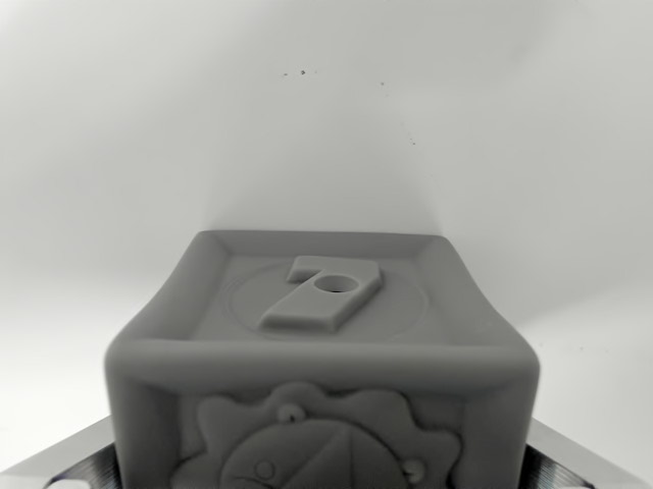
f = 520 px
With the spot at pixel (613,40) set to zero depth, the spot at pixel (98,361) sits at 23 mm.
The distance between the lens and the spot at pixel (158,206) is 112 mm.
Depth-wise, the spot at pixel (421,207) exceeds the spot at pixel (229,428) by 40 mm.
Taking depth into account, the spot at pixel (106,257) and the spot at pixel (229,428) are 61 mm apart.
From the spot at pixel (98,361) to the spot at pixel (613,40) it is 132 mm.
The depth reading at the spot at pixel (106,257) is 116 mm.
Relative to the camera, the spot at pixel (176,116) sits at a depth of 106 mm.
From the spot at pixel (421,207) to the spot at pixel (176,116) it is 55 mm.
